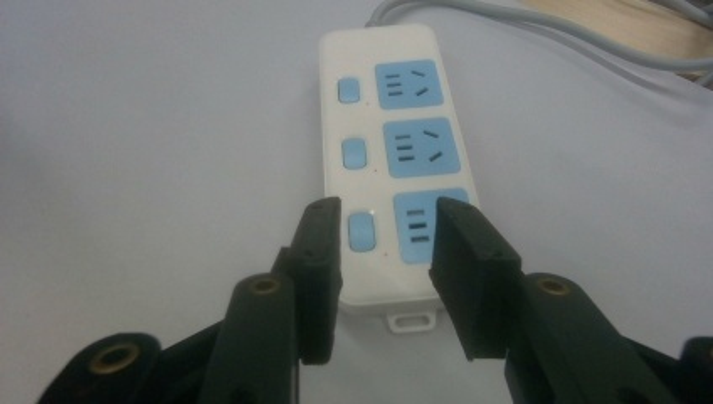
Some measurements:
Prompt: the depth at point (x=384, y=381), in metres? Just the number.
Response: 0.16

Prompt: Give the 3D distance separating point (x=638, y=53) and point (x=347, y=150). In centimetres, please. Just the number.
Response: 21

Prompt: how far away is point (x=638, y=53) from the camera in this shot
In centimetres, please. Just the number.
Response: 23

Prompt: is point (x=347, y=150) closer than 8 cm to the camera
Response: No

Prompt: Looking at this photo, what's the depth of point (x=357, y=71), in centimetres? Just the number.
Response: 21

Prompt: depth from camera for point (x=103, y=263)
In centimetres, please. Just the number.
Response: 19

